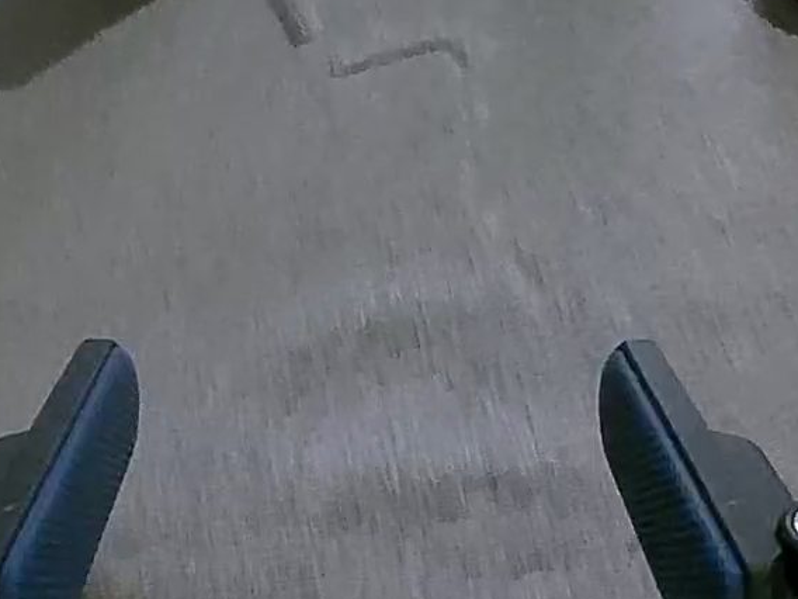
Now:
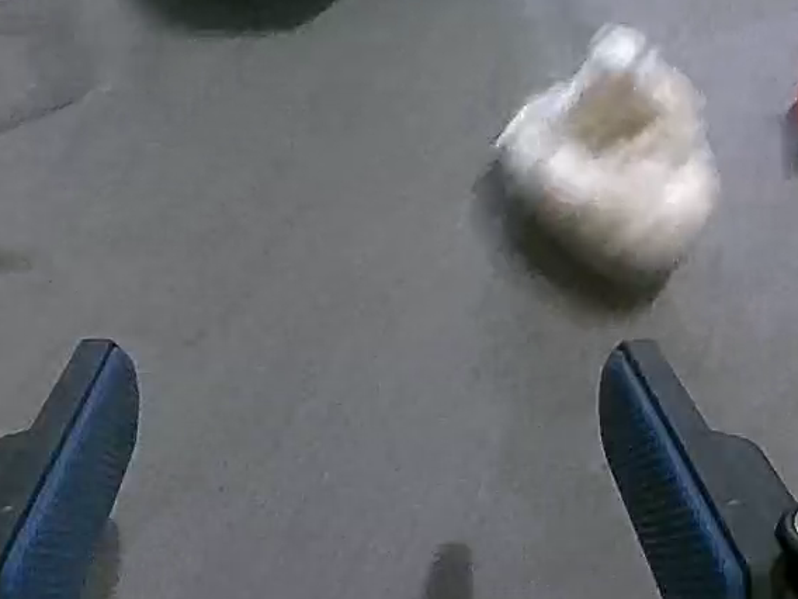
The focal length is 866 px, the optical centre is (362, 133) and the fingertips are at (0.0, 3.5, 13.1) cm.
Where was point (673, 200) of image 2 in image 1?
out of view
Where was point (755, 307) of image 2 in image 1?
out of view
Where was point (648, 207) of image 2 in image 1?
out of view
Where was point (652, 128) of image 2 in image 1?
out of view
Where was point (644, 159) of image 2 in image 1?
out of view
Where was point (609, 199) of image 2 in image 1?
out of view
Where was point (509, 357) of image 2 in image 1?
[769, 70]
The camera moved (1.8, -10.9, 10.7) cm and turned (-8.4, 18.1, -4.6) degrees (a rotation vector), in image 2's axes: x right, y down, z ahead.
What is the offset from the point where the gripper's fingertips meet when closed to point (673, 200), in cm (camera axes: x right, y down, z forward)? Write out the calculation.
In image 1: out of view, so can't triangulate
Estimated depth ≈ 18.8 cm
Right of the camera ≈ 7.1 cm
Down from the camera ≈ 1.5 cm
Offset = (right, down, depth) - fingertips = (7.1, 1.5, 18.8) - (0.0, 3.5, 13.1) = (7.1, -2.0, 5.7) cm
Would the fingertips close on that exact spot? no
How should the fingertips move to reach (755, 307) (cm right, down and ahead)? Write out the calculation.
In image 1: out of view, so can't triangulate
Estimated depth ≈ 20.4 cm
Right of the camera ≈ 10.1 cm
Down from the camera ≈ 4.5 cm
Offset = (right, down, depth) - fingertips = (10.1, 4.5, 20.4) - (0.0, 3.5, 13.1) = (10.1, 1.0, 7.3) cm
Would the fingertips close on that exact spot? no
